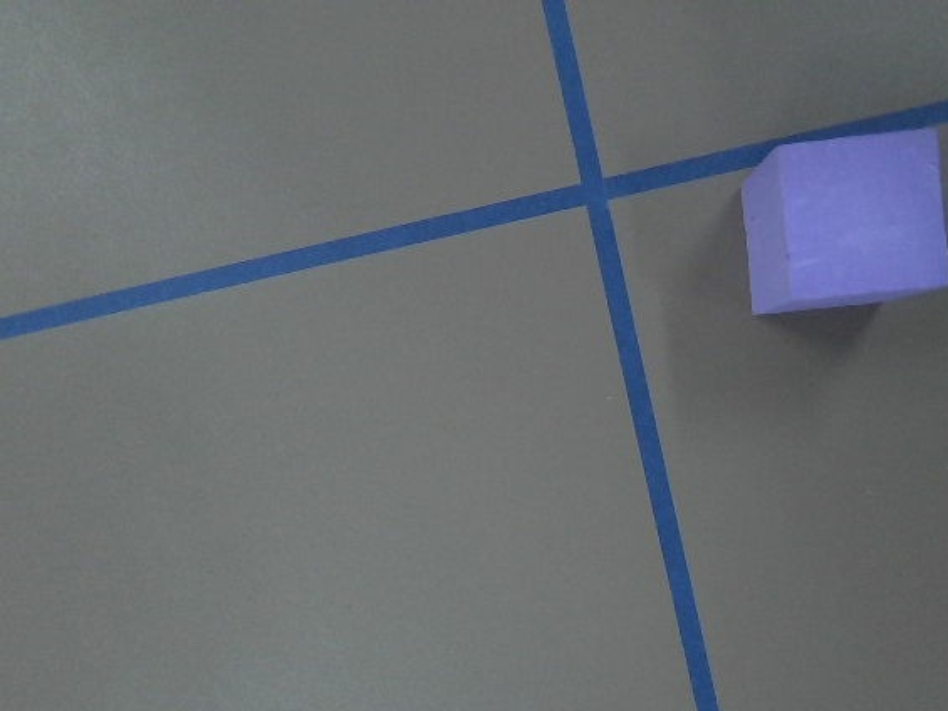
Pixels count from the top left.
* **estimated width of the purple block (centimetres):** 8
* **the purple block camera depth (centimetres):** 29
